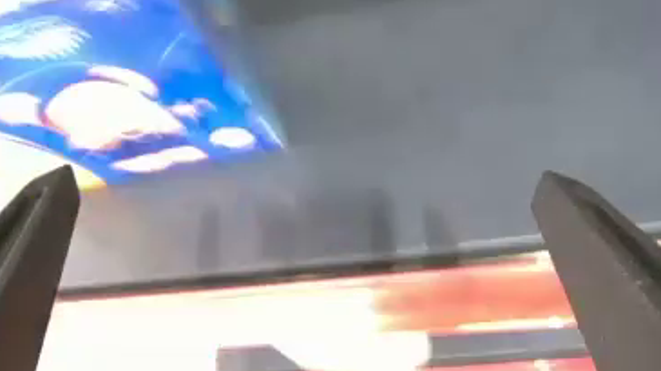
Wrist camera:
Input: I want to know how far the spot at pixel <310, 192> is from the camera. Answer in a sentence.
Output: Its depth is about 30.4 cm.
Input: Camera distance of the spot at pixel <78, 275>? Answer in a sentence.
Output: The camera is 30.5 cm from the spot at pixel <78, 275>.
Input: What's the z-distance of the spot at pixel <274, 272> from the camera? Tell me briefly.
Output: Approximately 28.9 cm.
